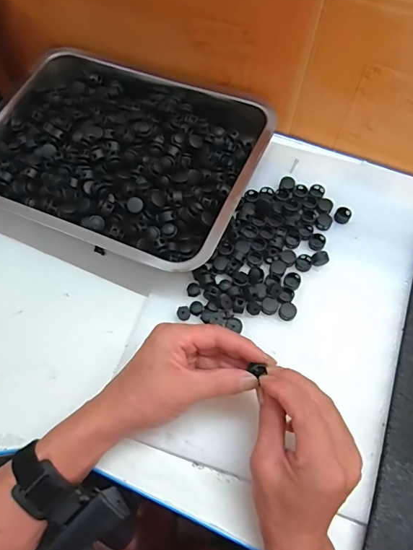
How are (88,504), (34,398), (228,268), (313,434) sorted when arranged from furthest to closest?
(228,268), (34,398), (88,504), (313,434)

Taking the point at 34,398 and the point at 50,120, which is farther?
the point at 50,120

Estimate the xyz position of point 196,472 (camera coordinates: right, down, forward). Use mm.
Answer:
(-9, 178, 367)

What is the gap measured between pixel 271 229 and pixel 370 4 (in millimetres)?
214

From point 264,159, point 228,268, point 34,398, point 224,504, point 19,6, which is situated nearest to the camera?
point 224,504

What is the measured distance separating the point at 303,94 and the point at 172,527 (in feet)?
2.46

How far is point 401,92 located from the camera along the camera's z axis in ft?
1.49

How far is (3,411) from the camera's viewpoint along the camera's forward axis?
0.39m

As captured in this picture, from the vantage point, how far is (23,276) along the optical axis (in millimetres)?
450

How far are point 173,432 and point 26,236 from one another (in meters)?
0.29

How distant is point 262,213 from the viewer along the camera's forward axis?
472 millimetres

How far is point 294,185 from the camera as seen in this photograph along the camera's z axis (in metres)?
0.49

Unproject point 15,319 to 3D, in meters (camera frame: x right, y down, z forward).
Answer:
(-0.199, 0.046, 0.429)

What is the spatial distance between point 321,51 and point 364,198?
158 millimetres

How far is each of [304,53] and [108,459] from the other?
0.45 metres

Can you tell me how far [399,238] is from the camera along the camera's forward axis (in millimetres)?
472

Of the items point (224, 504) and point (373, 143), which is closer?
point (224, 504)

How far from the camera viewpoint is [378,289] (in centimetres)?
44.6

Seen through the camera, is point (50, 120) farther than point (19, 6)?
No

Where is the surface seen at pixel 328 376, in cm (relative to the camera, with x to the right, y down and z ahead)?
(11.6, 9.7, 40.1)

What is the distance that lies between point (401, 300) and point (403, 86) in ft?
0.70

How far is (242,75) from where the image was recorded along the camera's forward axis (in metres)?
0.51

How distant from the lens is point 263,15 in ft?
1.46
